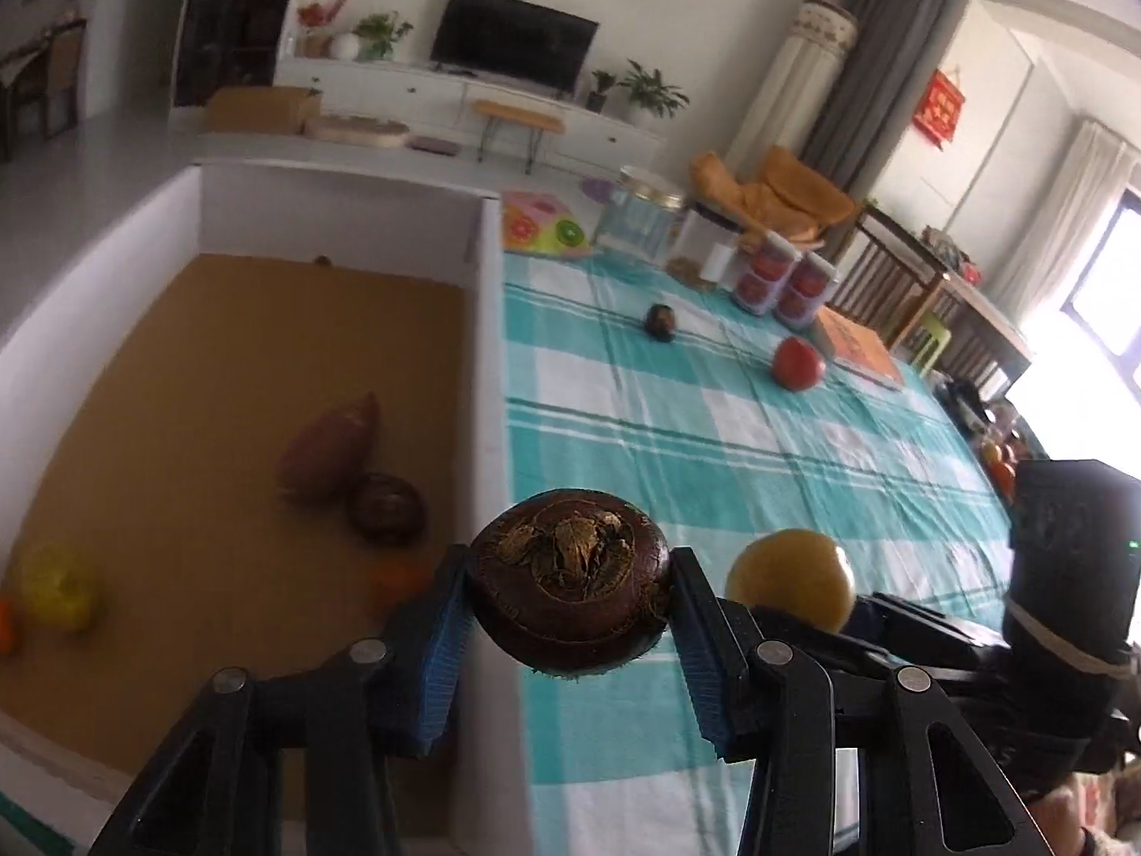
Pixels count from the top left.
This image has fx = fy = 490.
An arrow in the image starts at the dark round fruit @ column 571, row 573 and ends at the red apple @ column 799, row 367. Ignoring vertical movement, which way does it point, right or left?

right

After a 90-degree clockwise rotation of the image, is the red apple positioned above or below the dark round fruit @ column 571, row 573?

below

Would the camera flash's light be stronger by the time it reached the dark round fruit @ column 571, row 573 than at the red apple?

yes

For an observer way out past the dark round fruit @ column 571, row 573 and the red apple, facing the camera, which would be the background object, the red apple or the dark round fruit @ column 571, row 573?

the dark round fruit

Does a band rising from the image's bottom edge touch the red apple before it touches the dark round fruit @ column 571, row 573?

no

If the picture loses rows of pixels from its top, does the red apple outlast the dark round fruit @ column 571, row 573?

no

